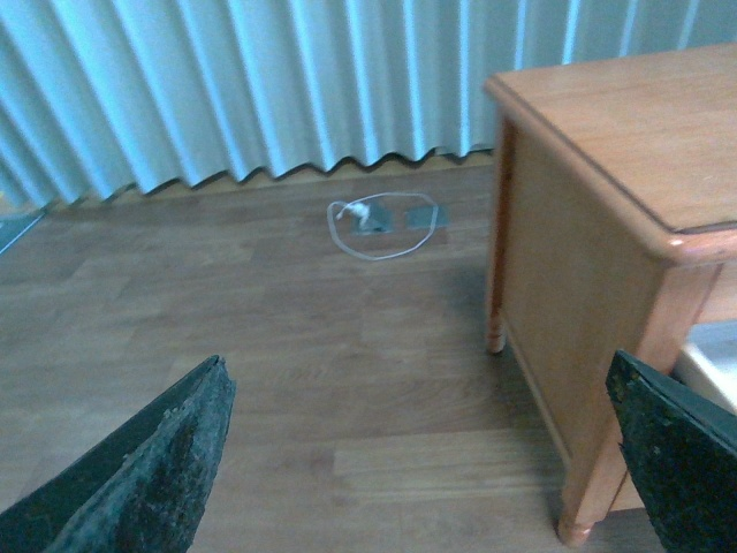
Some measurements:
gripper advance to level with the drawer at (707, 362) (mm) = 207
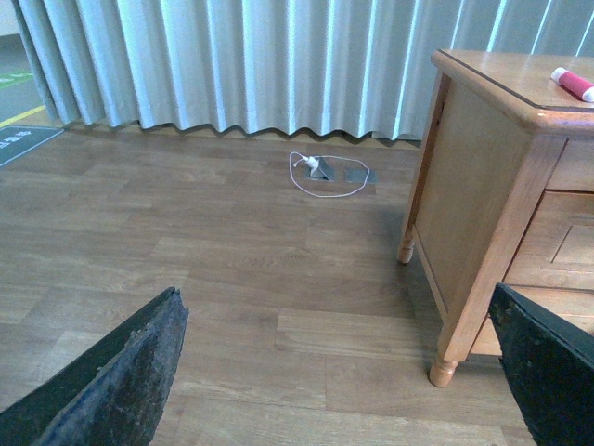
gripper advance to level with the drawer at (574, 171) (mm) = 301
